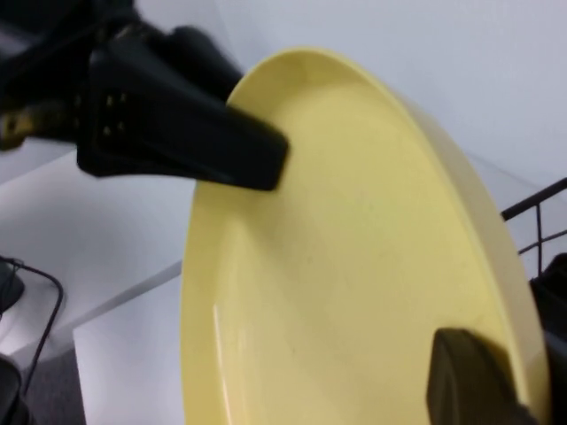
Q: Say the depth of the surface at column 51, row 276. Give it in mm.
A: 763 millimeters
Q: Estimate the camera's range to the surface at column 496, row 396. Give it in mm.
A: 86 millimeters
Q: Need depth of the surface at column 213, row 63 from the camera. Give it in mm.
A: 191 millimeters
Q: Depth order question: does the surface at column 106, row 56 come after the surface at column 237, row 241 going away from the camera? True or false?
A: false
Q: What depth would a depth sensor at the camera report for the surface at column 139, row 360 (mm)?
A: 617 millimeters
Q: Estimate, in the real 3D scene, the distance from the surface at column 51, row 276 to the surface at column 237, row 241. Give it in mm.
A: 608 millimeters
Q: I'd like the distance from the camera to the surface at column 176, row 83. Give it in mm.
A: 186 millimeters
